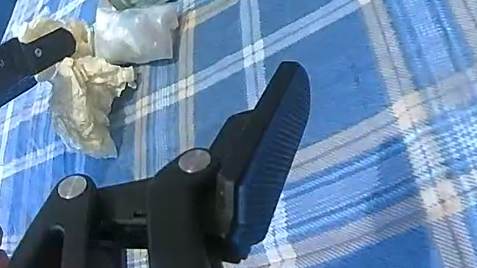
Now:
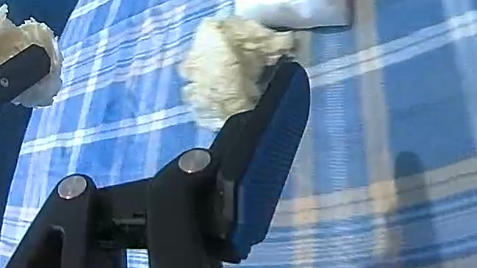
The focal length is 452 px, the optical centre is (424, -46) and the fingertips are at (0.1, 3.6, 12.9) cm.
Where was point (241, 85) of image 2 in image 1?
[88, 114]
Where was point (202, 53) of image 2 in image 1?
[60, 89]
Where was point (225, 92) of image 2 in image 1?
[77, 121]
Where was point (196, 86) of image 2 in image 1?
[59, 117]
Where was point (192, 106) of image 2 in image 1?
[61, 135]
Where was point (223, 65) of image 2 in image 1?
[74, 98]
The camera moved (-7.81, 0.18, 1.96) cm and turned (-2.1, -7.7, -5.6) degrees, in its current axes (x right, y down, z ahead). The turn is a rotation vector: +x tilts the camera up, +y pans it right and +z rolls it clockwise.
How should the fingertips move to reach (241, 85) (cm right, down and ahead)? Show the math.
Same point in image 1: (88, 114)
Lens distortion: too large to triangulate
Estimated depth ≈ 18.8 cm
Right of the camera ≈ -8.4 cm
Down from the camera ≈ 6.0 cm
From the fingertips = (right, down, depth) - fingertips = (-8.4, 6.0, 18.8) - (0.1, 3.6, 12.9) = (-8.5, 2.4, 5.9) cm
Between the fingers? no
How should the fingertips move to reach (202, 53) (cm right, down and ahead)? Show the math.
Same point in image 1: (60, 89)
Lens distortion: too large to triangulate
Estimated depth ≈ 19.2 cm
Right of the camera ≈ -10.5 cm
Down from the camera ≈ 4.7 cm
From the fingertips = (right, down, depth) - fingertips = (-10.5, 4.7, 19.2) - (0.1, 3.6, 12.9) = (-10.6, 1.1, 6.3) cm
Between the fingers? no
